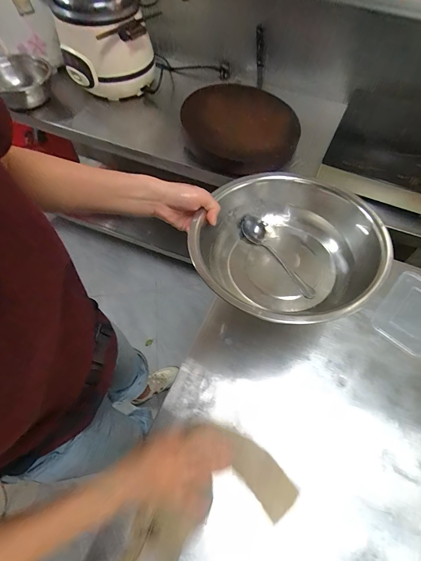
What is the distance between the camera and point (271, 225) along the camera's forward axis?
50.0 centimetres

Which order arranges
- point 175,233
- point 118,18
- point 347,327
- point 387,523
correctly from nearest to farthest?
point 387,523 < point 347,327 < point 118,18 < point 175,233

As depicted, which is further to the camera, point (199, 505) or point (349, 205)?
point (349, 205)

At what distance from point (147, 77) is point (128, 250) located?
2.662 ft

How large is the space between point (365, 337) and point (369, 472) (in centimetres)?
22.6

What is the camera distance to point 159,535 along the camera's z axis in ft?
1.202

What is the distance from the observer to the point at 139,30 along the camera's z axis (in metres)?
0.862

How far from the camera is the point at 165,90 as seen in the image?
3.737 feet

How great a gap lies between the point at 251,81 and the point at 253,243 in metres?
0.841

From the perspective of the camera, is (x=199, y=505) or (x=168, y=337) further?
(x=168, y=337)

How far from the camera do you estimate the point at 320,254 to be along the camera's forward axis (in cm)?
45.8

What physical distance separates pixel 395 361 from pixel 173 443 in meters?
0.409

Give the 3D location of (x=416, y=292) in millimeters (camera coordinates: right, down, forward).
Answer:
(426, 27, 545)

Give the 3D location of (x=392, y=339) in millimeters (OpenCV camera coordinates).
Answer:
(349, 115, 501)

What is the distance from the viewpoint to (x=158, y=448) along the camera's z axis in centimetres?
39.2

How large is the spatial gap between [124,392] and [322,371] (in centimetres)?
67.3

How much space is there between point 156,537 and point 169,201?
0.459m

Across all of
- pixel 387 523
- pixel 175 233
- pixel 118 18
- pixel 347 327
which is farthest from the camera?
pixel 175 233

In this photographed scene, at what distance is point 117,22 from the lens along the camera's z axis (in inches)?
34.34

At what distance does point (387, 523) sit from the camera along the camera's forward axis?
1.191 ft

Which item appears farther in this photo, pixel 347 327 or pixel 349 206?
pixel 347 327

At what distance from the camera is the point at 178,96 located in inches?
44.99

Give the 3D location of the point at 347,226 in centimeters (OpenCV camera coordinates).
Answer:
(22.0, -8.3, 44.2)
